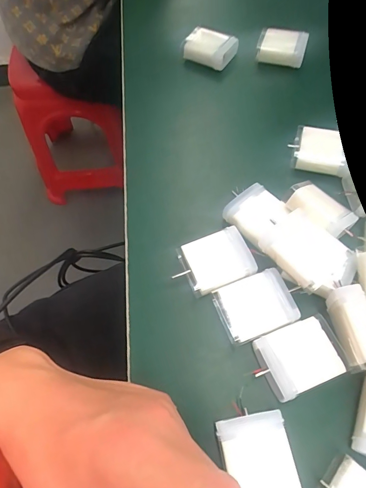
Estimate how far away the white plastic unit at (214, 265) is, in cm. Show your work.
Edge pixels: (172, 278), (247, 246)
Real span ≈ 6.3 cm
Span in the image = √((247 - 172)² + (278 - 246)²) = 82 px
Focal length ≈ 350 px
Distance = focal length · real span / span in the image = 350 · 6.3 / 82 = 26.9 cm
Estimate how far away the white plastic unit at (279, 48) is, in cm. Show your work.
Edge pixels: (257, 43), (305, 51)
Real span ≈ 5.3 cm
Span in the image = √((305 - 257)² + (51 - 43)²) = 49 px
Distance = focal length · real span / span in the image = 350 · 5.3 / 49 = 37.9 cm
